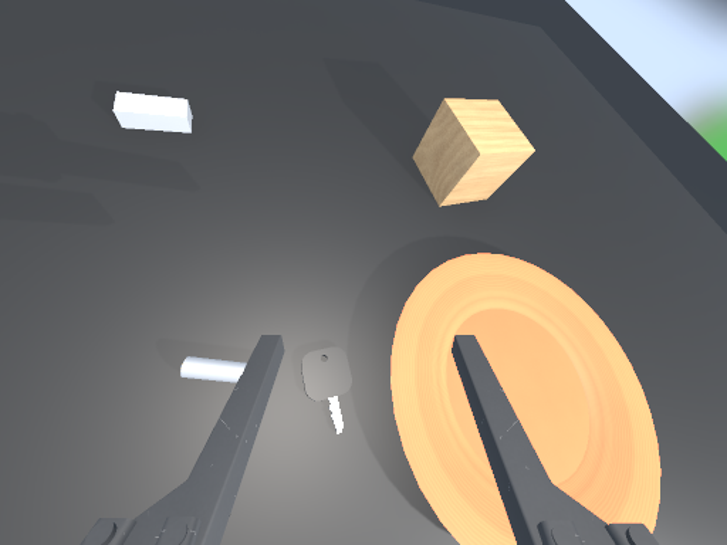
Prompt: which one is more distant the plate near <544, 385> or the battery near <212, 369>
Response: the plate

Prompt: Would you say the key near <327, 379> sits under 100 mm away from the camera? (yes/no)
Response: no

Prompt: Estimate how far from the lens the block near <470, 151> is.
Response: 214 mm

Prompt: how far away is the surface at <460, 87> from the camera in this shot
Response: 366 mm

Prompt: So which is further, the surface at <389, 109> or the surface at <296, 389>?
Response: the surface at <389, 109>

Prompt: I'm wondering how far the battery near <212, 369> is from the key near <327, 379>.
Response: 62 mm

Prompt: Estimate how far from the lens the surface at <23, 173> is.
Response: 172 mm

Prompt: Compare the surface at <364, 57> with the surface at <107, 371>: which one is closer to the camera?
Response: the surface at <107, 371>

